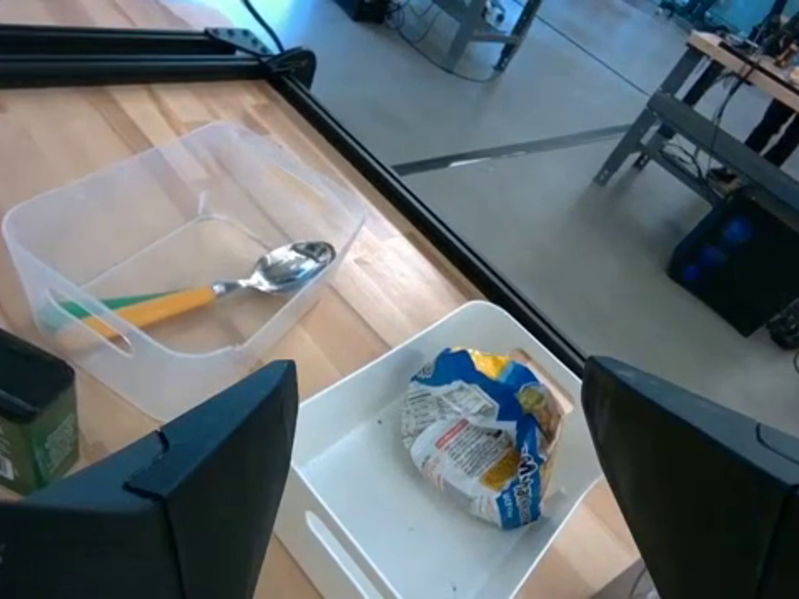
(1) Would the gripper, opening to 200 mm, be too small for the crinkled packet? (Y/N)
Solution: N
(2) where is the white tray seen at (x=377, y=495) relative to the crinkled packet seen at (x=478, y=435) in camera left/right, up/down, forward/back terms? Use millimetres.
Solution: left 60 mm, then down 45 mm, then forward 28 mm
